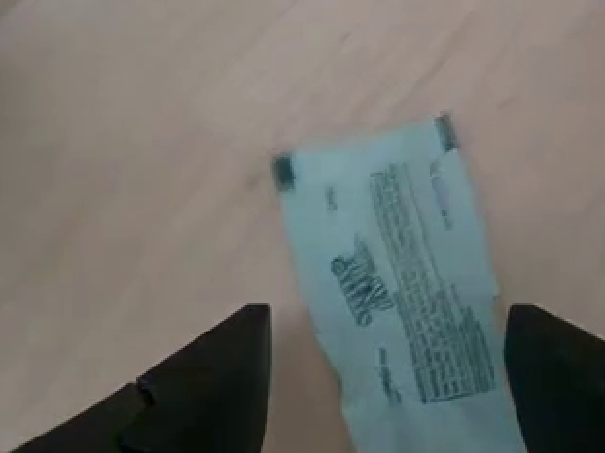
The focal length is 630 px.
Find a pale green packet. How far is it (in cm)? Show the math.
Pixel: (378, 201)
Edges: (316, 324), (494, 284)
Apparent size = sqrt((494 - 316)**2 + (324 - 284)**2) = 182 px
Actual size ~ 3.5 cm
Distance = focal length * actual size / apparent size = 630 * 3.5 / 182 = 12.1 cm
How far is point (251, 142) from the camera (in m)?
0.131
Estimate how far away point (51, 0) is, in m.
0.142
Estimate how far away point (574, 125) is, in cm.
12.5
